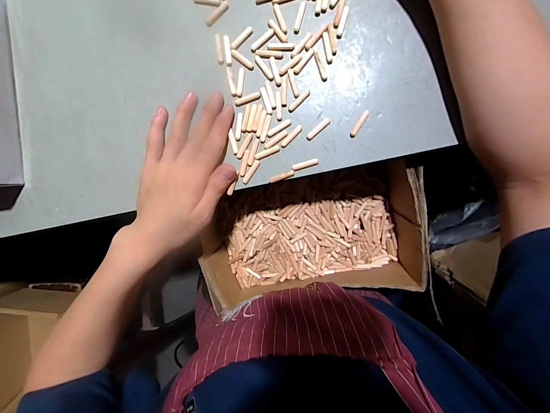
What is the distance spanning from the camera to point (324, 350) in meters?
0.25

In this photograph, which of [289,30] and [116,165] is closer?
[289,30]

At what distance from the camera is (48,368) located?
0.999 feet

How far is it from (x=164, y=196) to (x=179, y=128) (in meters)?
0.08

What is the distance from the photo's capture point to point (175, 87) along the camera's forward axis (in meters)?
0.32

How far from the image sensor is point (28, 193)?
0.36 meters

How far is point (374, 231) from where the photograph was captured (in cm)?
44.1

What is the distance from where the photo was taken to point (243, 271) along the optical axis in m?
0.47

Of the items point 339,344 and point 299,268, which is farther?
point 299,268

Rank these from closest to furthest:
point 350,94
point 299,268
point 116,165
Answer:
point 350,94 < point 116,165 < point 299,268

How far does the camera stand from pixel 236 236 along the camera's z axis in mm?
444

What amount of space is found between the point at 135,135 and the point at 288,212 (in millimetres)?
228

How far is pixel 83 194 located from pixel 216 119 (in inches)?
7.97

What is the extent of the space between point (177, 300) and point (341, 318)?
3.928 feet

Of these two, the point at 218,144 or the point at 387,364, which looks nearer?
the point at 387,364

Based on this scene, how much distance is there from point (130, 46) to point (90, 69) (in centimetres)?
5.7

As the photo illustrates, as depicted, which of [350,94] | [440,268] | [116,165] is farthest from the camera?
[440,268]

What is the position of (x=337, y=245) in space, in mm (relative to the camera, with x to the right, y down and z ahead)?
(99, 61, 432)

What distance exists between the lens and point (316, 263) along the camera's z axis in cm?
43.0

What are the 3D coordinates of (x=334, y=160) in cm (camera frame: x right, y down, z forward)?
(6.6, -5.1, 30.2)

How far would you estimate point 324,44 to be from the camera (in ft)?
0.95

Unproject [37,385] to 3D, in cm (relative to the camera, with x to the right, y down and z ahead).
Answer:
(-26.0, 19.6, 30.0)

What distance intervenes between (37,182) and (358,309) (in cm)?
42.2
